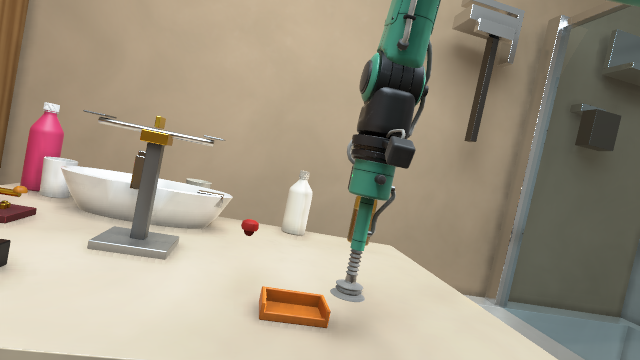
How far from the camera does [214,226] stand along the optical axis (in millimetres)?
918

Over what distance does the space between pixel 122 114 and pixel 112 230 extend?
106.1 cm

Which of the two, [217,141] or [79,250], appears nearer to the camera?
[79,250]

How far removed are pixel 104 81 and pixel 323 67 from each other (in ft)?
3.064

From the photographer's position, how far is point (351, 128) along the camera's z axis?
5.657 ft

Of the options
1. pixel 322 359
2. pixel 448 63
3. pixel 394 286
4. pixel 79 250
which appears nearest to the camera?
pixel 322 359

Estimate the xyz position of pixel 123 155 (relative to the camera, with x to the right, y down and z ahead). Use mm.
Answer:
(-837, -104, 1550)

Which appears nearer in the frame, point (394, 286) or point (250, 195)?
point (394, 286)

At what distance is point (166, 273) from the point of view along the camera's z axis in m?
0.546

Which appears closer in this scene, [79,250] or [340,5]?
[79,250]

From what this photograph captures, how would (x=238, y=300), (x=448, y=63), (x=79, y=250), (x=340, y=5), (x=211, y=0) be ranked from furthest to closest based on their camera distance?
1. (x=448, y=63)
2. (x=340, y=5)
3. (x=211, y=0)
4. (x=79, y=250)
5. (x=238, y=300)

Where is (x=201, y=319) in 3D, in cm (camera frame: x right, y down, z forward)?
(-13.9, 16.4, 42.8)

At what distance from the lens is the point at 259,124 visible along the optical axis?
1644mm

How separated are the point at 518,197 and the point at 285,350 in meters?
1.726

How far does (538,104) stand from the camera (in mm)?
1781

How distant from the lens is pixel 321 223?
1.734 metres

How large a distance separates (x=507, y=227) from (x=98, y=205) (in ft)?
5.798

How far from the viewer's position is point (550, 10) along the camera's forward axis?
1.868m

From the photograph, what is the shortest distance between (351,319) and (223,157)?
1243mm

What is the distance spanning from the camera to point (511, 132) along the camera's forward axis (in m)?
1.882

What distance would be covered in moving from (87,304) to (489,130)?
1.878 m

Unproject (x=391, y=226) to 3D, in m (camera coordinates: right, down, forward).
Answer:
(0.354, 0.230, 1.801)

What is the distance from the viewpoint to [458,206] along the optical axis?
73.22 inches
